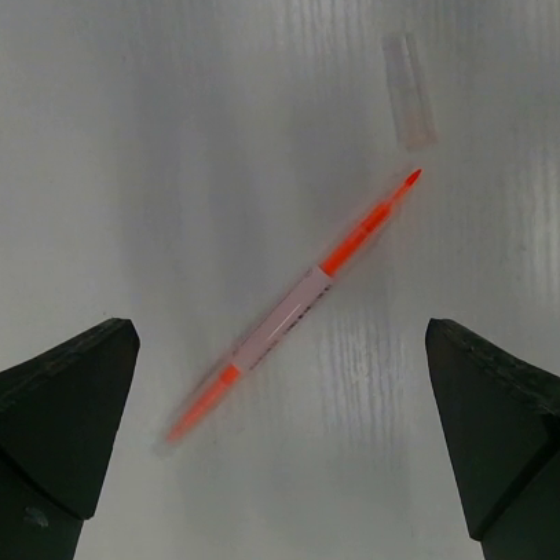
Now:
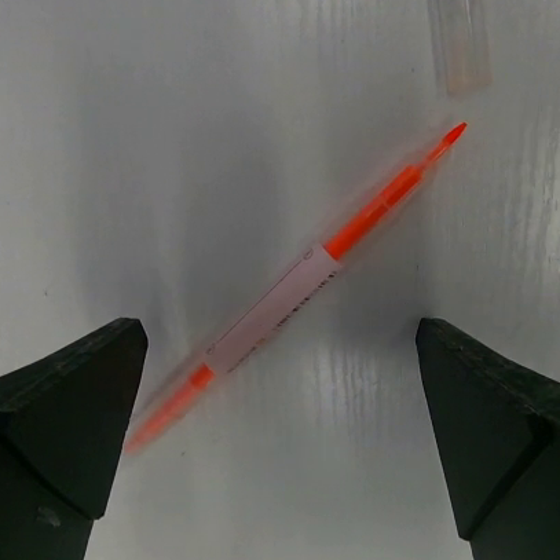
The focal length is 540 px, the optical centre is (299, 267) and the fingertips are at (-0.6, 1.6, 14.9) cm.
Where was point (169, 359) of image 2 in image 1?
[203, 361]
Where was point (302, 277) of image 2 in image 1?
[304, 290]
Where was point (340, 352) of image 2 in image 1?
[339, 349]
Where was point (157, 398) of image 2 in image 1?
[194, 394]
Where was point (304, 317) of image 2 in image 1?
[308, 322]
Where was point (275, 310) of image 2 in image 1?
[286, 317]
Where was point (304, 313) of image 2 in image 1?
[308, 318]
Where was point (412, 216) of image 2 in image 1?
[385, 240]
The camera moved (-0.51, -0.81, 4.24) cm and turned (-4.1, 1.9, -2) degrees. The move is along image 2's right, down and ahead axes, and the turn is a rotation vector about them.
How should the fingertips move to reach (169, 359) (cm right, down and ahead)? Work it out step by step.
In image 1: (203, 361)
Lens distortion: small
Corrected for the turn = (203, 361) rotated by (4.1, -1.9, 2) degrees = (183, 318)
Shift in y = 318 − 359 = -41 px
Pixels from centre = 318 − 267 = 51 px
Depth = (focal length × move down − pixels from centre × move ahead) / shift = (540 × (-0.81) − 51 × 4.24) / (-41) = (-437.4 − 216.24) / (-41) = -653.64 / (-41) = 15.9 cm
Right of the camera = (x − centre x) × depth / focal length = (169 − 299) × 15.9 / 540 = -3.8 cm
Down from the camera = (y − centre y) × depth / focal length = (359 − 267) × 15.9 / 540 = 2.7 cm
Offset = (right, down, depth) − fingertips = (-3.8, 2.7, 15.9) − (-0.6, 1.6, 14.9) = (-3.2, 1.1, 1.0) cm
Would closing now pinch that exact spot? maybe
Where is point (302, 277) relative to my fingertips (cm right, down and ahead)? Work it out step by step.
In image 1: (304, 290)
Lens distortion: small
Corrected for the turn = (304, 290) rotated by (4.1, -1.9, 2) degrees = (286, 251)
Shift in y = 251 − 277 = -26 px
Pixels from centre = 251 − 267 = -16 px
Depth = (focal length × move down − pixels from centre × move ahead) / shift = (540 × (-0.81) − (-16) × 4.24) / (-26) = (-437.4 − (-67.84)) / (-26) = -369.56 / (-26) = 14.2 cm
Right of the camera = (x − centre x) × depth / focal length = (302 − 299) × 14.2 / 540 = 0.1 cm
Down from the camera = (y − centre y) × depth / focal length = (277 − 267) × 14.2 / 540 = 0.3 cm
Offset = (right, down, depth) − fingertips = (0.1, 0.3, 14.2) − (-0.6, 1.6, 14.9) = (0.7, -1.3, -0.7) cm
Would closing now pinch that exact spot? maybe
